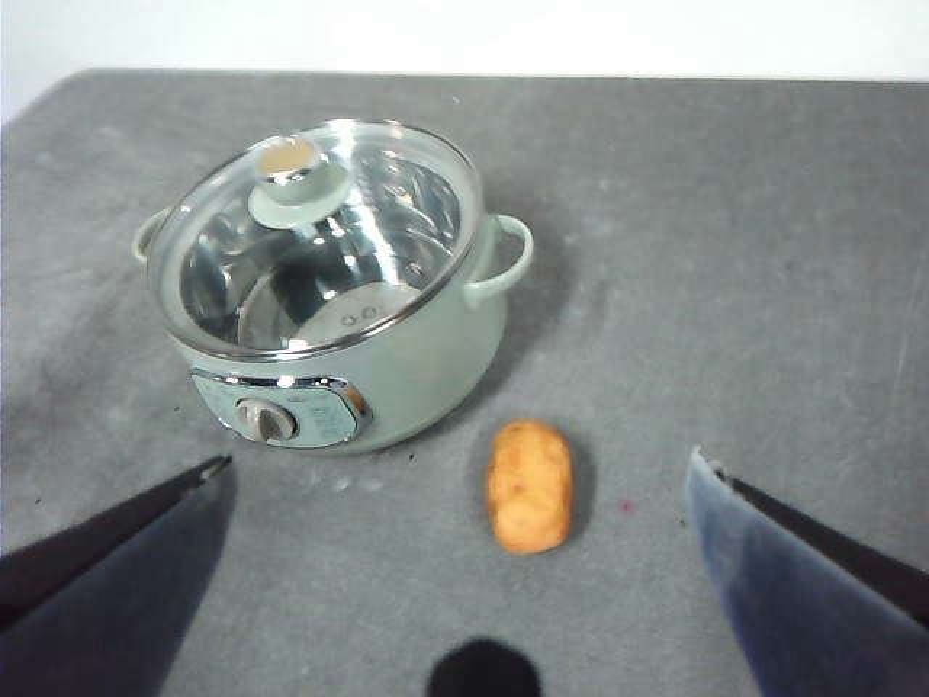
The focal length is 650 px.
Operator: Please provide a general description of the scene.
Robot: A pale green electric cooking pot with a transparent lid stands on a grey surface, and a small, rounded orange object lies in front of it to the right. The tips of two gripper fingers extend into view from the lower left and lower right. A white background is visible along the top.
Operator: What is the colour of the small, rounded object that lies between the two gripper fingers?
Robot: The small, rounded object is orange.
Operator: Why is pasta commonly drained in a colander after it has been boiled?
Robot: A colander allows the cooking water to run out through its holes while retaining the pasta.
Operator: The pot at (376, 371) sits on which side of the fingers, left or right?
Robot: left
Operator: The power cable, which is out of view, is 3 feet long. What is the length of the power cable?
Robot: The power cable is 3 feet long.
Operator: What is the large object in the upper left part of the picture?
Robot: It is an electric cooking pot with a transparent lid.
